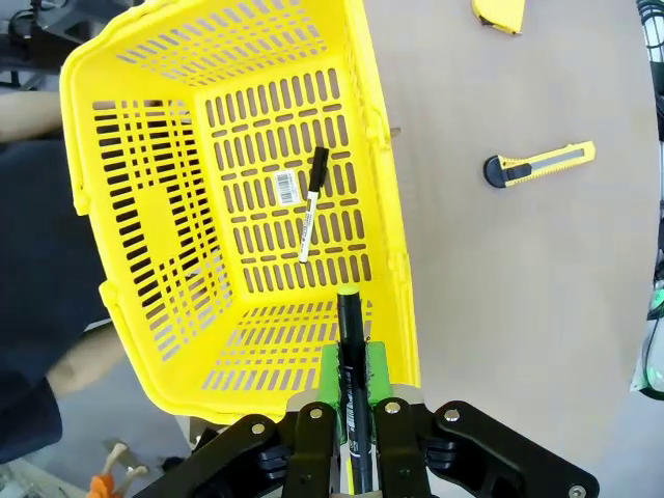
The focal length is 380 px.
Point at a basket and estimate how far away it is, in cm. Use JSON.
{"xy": [201, 103], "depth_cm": 40.9}
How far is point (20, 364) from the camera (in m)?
0.309
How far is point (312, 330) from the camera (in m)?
0.400
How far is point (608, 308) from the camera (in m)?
0.408
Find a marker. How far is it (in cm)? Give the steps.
Position in the image: (319, 170)
Endpoints: (302, 262), (323, 148)
Size in the image = √((323 − 302)² + (262 − 148)²) = 116 px
Real size ≈ 13.5 cm
Depth = focal length × real size ÷ size in the image = 380 × 13.5 ÷ 116 = 44.2 cm
